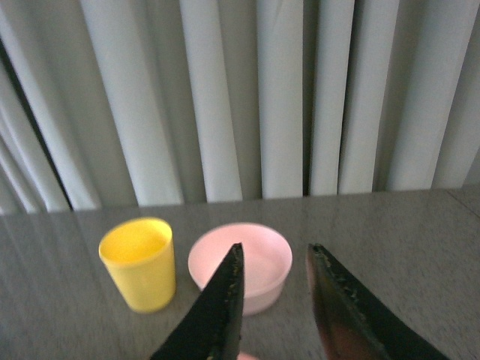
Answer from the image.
Prompt: From this photo, how wide is the yellow cup? In cm, please.
Response: 7.1cm

Prompt: Along its longest axis, how long is the yellow cup? In cm, please.
Response: 11.1cm

Prompt: Can you tell me which is farther away, the small pink bowl or the yellow cup?
Response: the small pink bowl

